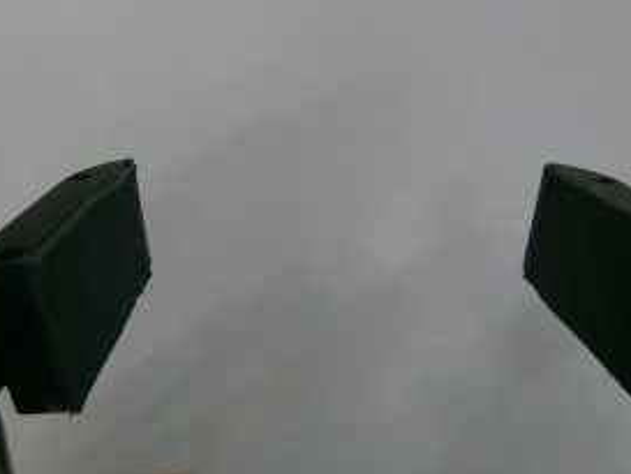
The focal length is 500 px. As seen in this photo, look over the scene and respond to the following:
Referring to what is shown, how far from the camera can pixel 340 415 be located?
112mm

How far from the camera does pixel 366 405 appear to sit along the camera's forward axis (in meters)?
0.112

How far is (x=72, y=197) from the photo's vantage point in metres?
0.081

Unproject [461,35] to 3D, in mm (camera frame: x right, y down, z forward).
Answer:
(48, -66, 165)

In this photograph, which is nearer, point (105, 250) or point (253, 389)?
point (105, 250)

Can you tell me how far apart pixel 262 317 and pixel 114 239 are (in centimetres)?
4.6

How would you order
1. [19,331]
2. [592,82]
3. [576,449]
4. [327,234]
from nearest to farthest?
[19,331], [576,449], [327,234], [592,82]

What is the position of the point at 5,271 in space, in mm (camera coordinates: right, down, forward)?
(-40, 5, 64)

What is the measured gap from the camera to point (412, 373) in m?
0.116

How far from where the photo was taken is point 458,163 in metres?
0.142

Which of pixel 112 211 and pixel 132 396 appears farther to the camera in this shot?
pixel 132 396

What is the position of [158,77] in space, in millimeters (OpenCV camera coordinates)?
(-50, -51, 158)

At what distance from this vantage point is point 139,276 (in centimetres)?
9.7

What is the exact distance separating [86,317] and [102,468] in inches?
1.89

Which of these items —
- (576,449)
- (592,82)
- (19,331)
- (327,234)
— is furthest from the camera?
(592,82)

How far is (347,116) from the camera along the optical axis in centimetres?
15.0

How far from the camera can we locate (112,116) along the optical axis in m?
0.151

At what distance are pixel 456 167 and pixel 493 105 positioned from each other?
27mm

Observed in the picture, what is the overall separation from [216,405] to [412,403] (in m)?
0.044

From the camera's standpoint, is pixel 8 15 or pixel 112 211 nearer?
pixel 112 211

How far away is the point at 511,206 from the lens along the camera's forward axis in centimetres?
13.5

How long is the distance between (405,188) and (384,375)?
0.169 ft
